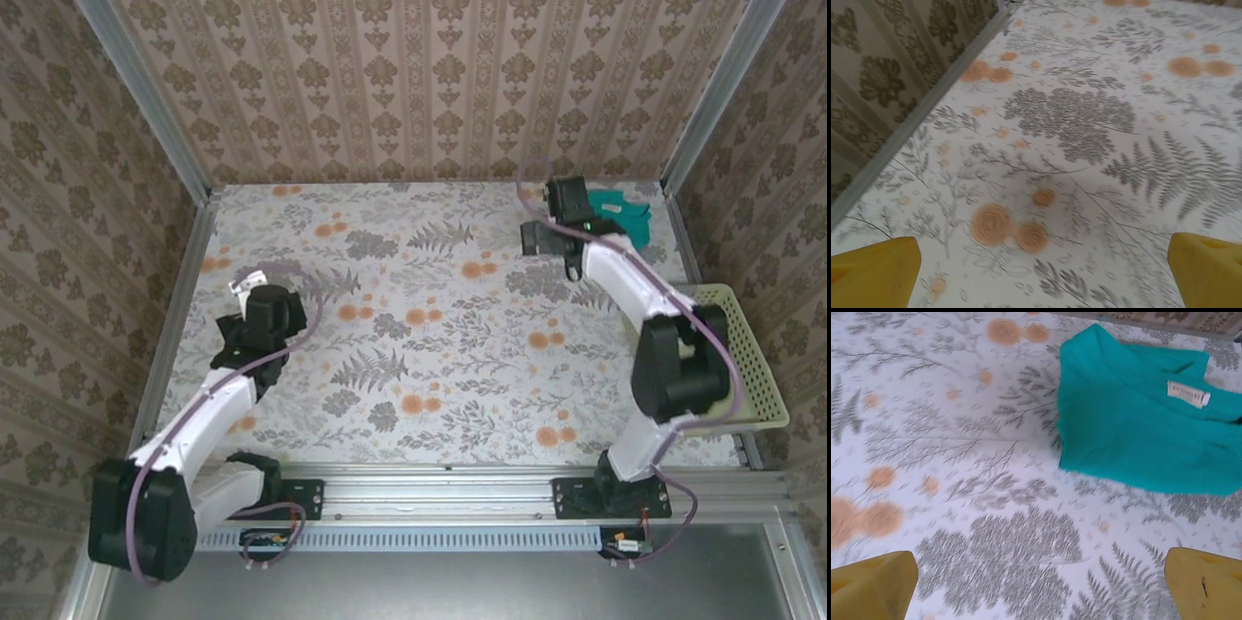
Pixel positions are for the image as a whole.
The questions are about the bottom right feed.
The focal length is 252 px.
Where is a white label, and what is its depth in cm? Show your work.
Pixel: (1188, 393)
Edges: (1167, 388), (1208, 402)
Apparent size = sqrt((1208 - 1167)**2 + (402 - 388)**2) = 43 px
Real size ~ 4.2 cm
Depth = focal length * real size / apparent size = 252 * 4.2 / 43 = 24.6 cm
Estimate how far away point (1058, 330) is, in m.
0.31
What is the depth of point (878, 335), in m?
0.27
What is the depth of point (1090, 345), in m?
0.23
